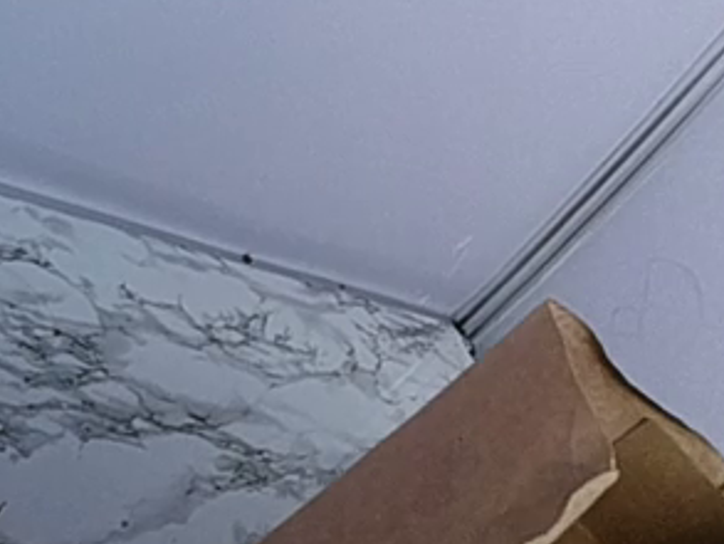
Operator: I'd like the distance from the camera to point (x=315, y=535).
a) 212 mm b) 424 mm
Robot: a
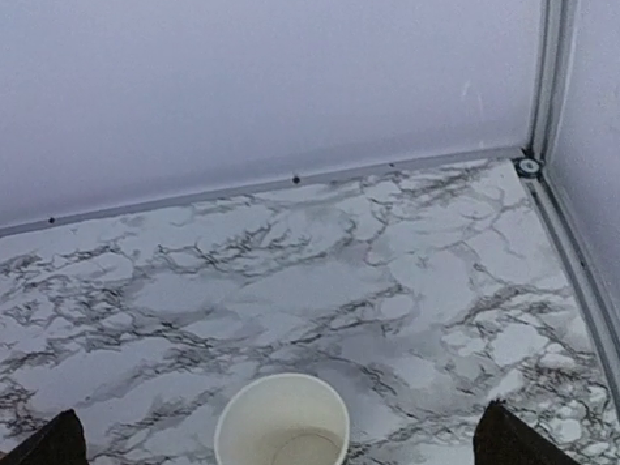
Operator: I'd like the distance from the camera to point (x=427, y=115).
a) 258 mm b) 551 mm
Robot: b
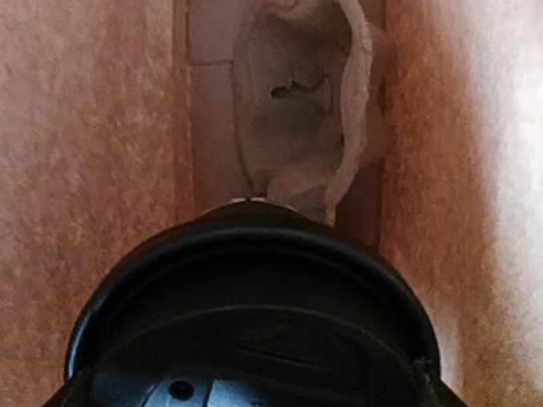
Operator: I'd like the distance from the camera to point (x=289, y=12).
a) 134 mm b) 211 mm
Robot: b
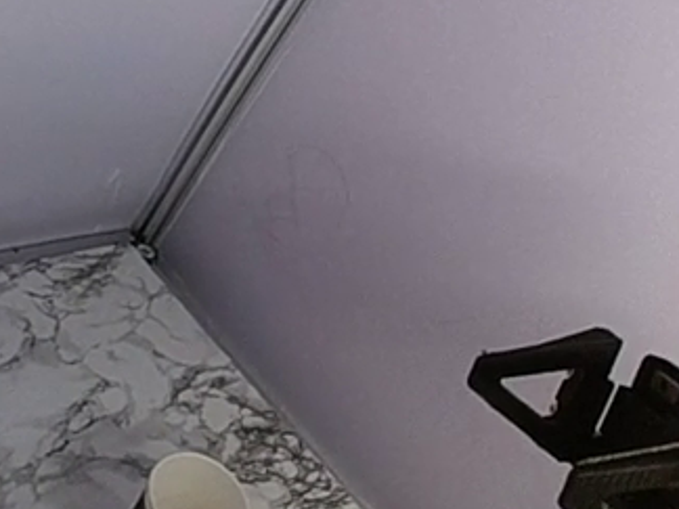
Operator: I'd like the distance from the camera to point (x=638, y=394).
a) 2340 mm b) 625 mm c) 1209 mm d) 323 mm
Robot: d
